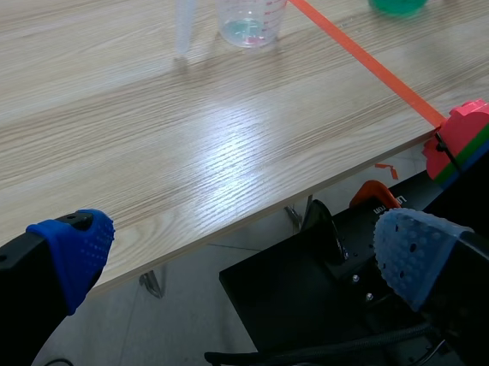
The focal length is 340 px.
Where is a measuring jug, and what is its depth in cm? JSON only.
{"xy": [250, 22], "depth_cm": 37.2}
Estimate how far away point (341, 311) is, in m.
0.467
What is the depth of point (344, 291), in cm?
47.9
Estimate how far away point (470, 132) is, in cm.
30.6
